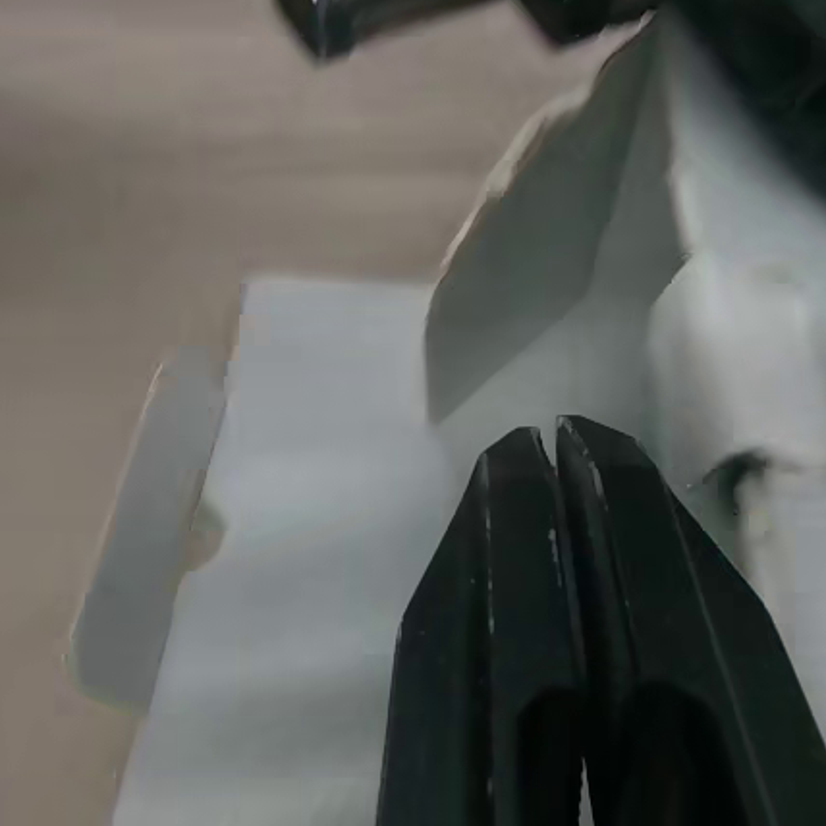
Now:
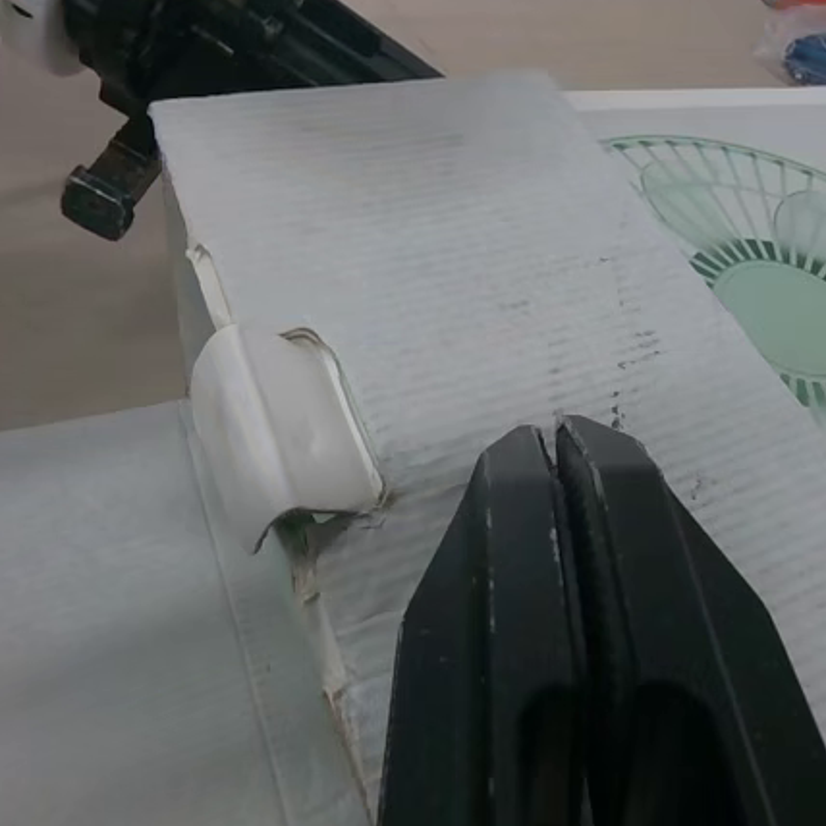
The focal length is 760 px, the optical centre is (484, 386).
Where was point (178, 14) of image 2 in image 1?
out of view
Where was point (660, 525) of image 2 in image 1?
on the gripper
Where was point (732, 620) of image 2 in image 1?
on the gripper
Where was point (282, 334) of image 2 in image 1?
moved
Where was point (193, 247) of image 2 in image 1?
moved
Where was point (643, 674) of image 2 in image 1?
on the gripper
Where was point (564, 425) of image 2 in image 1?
on the gripper
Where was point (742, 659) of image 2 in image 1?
on the gripper
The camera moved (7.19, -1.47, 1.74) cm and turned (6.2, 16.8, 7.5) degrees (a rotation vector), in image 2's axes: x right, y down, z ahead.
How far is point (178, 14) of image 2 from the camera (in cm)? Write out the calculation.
Same point in image 1: out of view, so can't triangulate
Depth ≈ 14.9 cm
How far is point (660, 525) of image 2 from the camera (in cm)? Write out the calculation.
Same point in image 1: it moves with the camera, so can't triangulate
Depth ≈ 7.3 cm
